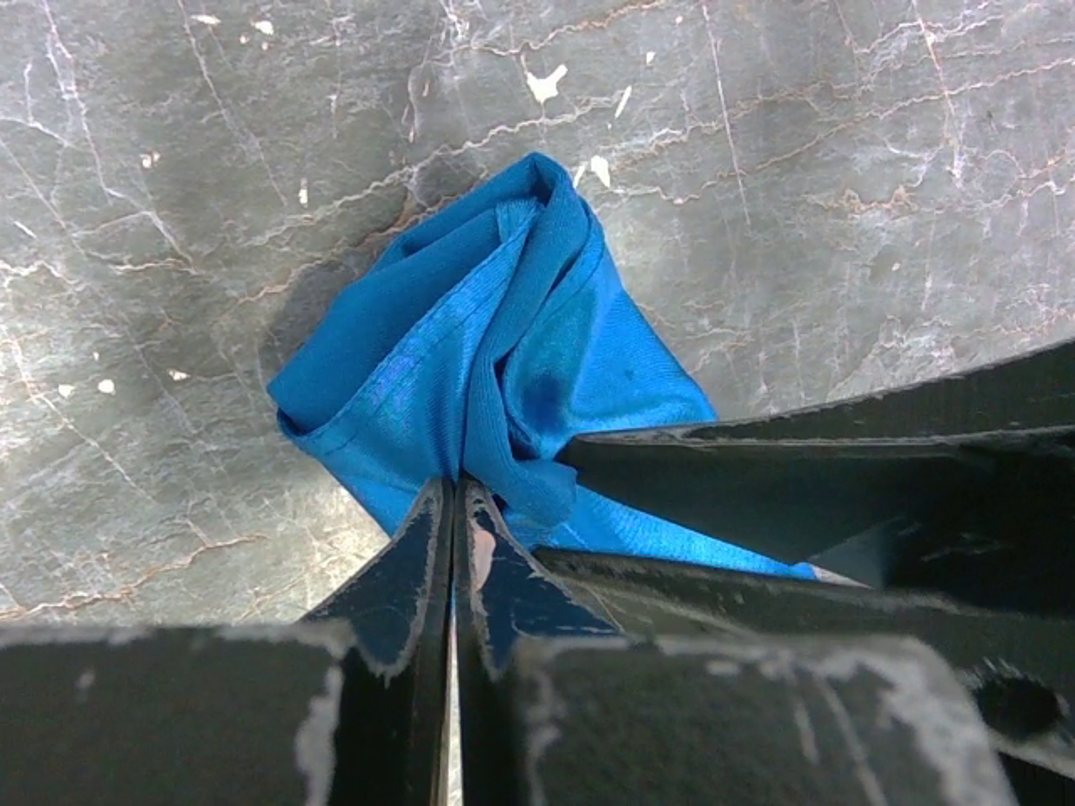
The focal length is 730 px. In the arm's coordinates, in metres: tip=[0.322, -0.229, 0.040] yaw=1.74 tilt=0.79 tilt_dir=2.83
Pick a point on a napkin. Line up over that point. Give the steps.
Napkin: pixel (481, 353)
Where the gripper would land: (401, 460)
Offset right in the picture ~ 0.005 m
Offset up in the picture ~ 0.029 m
Picture right, in the arm's axes = (cos(yaw), sin(yaw)) = (cos(1.74), sin(1.74)) = (-0.168, 0.986)
Picture up, in the arm's axes = (-sin(yaw), cos(yaw)) = (-0.986, -0.168)
Move = offset right * picture right + offset up * picture up = 0.005 * (-0.168, 0.986) + 0.029 * (-0.986, -0.168) = (-0.029, 0.000) m
Target = tip + move = (0.322, -0.229) + (-0.029, 0.000) = (0.293, -0.229) m
Length of the move = sqrt((-0.029)**2 + 0.000**2) = 0.029 m
Already lined up (within 0.02 m)? 0.029 >= 0.02, so no
